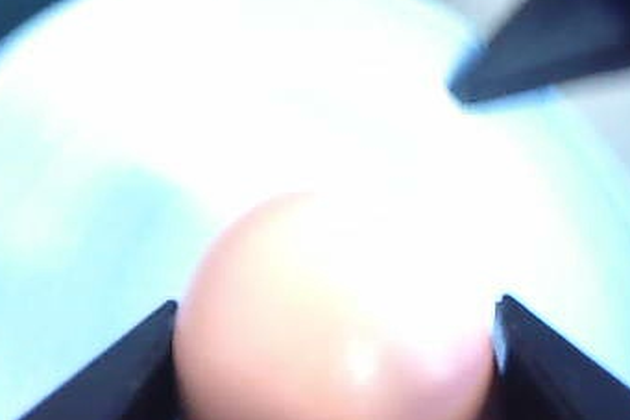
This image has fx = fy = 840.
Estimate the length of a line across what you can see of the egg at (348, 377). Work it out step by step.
Actual size: about 3.9 cm
Opposite edges: (180, 389), (493, 368)
Size in the image = sqrt((493 - 180)^2 + (389 - 368)^2) = 314 px
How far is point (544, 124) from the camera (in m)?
0.27
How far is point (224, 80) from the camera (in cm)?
24.1
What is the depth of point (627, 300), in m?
0.26
